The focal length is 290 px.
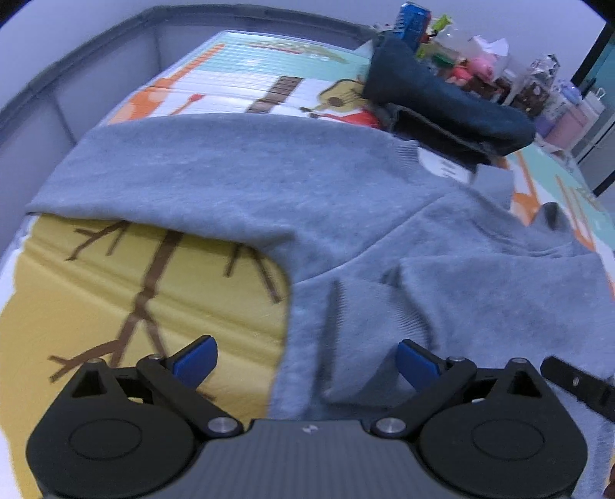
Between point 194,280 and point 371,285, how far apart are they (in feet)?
0.415

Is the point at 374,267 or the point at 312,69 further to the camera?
the point at 312,69

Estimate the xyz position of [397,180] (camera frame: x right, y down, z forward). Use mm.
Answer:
(88, -93, 275)

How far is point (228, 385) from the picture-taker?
0.174 metres

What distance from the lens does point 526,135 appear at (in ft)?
0.982

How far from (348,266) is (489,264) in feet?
0.460

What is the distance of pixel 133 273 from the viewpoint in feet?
0.646

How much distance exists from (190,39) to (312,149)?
5.505ft

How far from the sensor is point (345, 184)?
0.854 ft

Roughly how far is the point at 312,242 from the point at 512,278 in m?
0.199

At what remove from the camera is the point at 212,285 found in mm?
203

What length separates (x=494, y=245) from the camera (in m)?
0.247

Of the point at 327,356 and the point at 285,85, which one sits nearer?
the point at 327,356

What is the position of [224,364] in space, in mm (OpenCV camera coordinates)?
(-58, 63, 180)

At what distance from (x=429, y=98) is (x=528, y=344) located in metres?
0.315

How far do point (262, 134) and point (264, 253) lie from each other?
0.142m

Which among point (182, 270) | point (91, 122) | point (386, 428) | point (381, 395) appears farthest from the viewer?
point (91, 122)

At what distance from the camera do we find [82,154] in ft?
0.805

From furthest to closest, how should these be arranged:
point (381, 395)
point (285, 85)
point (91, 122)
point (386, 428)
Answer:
point (91, 122) → point (285, 85) → point (381, 395) → point (386, 428)

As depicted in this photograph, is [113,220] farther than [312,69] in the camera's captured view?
No

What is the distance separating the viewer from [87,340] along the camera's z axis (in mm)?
167

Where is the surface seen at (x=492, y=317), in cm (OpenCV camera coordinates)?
(16.3, 4.2, 21.9)

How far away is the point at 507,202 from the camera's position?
25.4 centimetres
